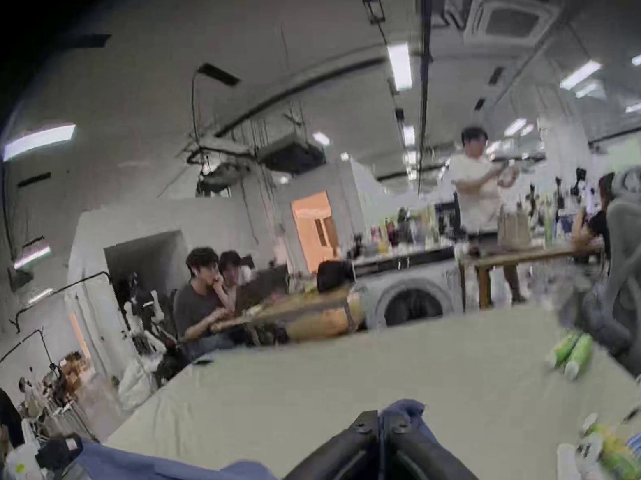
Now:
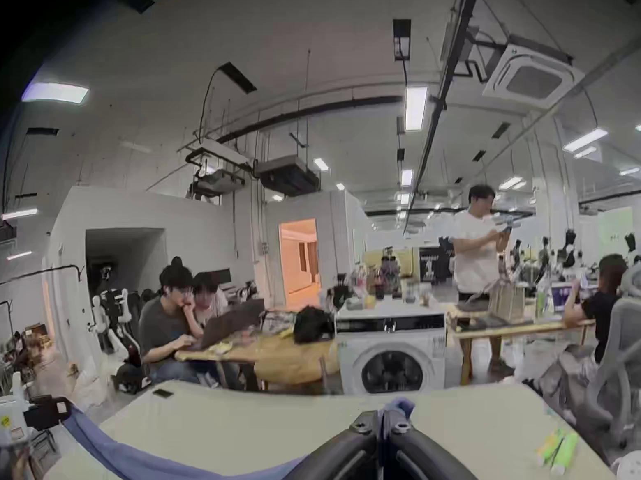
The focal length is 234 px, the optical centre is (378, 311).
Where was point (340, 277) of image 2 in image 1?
[357, 238]
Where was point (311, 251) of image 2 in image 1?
[328, 226]
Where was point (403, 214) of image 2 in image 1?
[414, 174]
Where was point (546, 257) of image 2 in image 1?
[561, 197]
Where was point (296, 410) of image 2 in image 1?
[325, 347]
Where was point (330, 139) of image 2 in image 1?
[325, 112]
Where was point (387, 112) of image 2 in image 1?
[375, 75]
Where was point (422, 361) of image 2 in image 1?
[439, 294]
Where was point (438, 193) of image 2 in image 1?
[444, 147]
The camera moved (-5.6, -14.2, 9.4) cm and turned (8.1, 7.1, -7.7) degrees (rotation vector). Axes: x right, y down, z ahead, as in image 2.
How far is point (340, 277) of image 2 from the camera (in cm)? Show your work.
In image 1: (357, 238)
Lens distortion: small
Without the rotation = (357, 238) rotated by (-8.1, -7.1, 7.7) degrees = (336, 268)
Parallax in y = 268 − 277 = -9 px, too small to triangulate
Depth by eye ≈ 255.1 cm
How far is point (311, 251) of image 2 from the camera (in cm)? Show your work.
In image 1: (328, 226)
Lens distortion: small
Without the rotation = (328, 226) rotated by (-8.1, -7.1, 7.7) degrees = (309, 252)
Parallax in x = 309 − 311 = -2 px, too small to triangulate
Depth by eye ≈ 597.7 cm
